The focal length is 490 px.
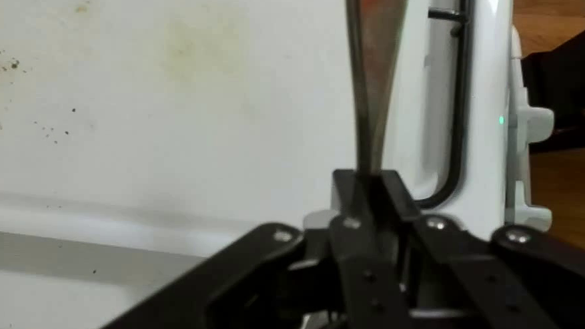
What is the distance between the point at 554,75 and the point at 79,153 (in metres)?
0.538

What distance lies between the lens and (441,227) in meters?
0.127

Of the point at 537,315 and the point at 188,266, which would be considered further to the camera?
the point at 188,266

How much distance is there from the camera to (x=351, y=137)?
0.870 ft

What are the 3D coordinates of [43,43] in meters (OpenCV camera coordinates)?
(-0.139, -0.068, 0.267)

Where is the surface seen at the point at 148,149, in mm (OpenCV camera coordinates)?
(-78, -8, 262)

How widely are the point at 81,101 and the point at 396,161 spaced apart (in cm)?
17.5

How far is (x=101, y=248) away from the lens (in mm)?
292

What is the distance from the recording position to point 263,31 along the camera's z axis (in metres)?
0.270

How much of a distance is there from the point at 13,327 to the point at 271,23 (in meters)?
0.235

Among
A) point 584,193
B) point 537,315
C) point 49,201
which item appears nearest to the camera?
point 537,315

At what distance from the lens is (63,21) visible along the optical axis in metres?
0.269

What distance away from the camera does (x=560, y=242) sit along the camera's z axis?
0.121 meters

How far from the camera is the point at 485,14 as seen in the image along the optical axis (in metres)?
0.315

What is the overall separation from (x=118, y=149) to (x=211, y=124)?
0.171 ft

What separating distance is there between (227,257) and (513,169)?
282 millimetres

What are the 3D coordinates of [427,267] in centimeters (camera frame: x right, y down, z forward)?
(3.2, 2.4, 11.8)

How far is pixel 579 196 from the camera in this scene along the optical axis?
3.523 feet

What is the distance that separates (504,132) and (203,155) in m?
0.187

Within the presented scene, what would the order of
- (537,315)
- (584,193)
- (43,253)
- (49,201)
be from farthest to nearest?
(584,193)
(43,253)
(49,201)
(537,315)

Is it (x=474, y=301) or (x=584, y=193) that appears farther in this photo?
(x=584, y=193)

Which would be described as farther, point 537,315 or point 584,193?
point 584,193

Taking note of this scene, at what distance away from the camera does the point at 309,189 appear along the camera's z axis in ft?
0.860
